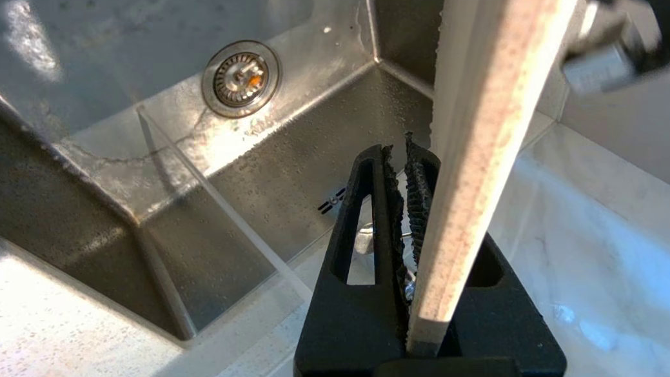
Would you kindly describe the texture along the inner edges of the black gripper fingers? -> Rough and ridged
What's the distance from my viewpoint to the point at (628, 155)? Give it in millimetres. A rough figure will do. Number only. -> 708
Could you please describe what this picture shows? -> A black gripper reaches down over a stainless steel sink with a round drain, next to a pale countertop, with a long, light-coloured piece crossing the view in front of the gripper.
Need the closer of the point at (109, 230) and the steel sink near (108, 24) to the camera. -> steel sink near (108, 24)
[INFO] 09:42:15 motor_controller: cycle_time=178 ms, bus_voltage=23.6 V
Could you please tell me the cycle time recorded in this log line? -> The recorded cycle time is 178 ms.
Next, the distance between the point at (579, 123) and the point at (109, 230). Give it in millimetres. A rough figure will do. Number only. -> 796
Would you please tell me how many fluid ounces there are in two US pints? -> There are 32 US fluid ounces in two US pints.
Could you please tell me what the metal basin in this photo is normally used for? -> Washing dishes and draining water
